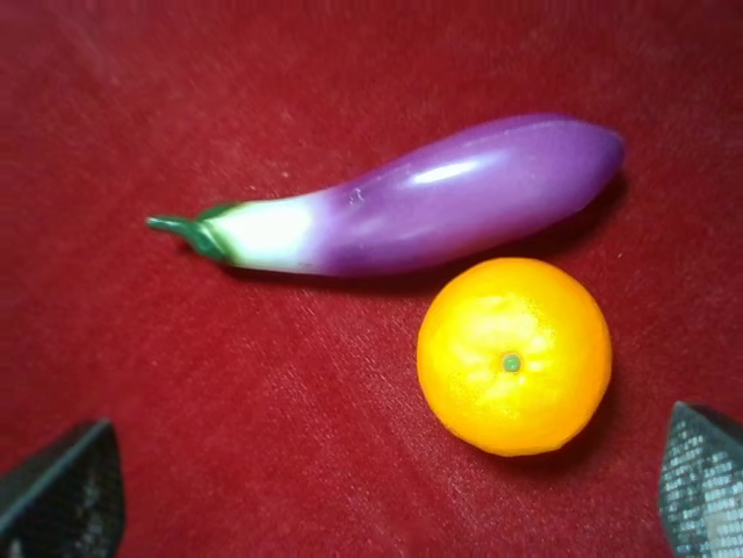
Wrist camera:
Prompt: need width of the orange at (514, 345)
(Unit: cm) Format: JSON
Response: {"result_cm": 6.8}

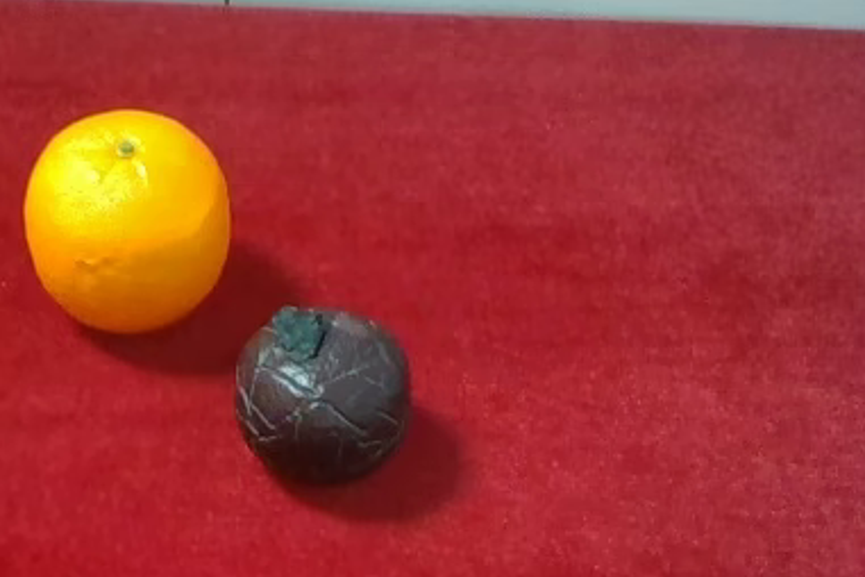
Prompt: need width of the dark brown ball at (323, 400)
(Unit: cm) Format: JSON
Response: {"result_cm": 5.6}

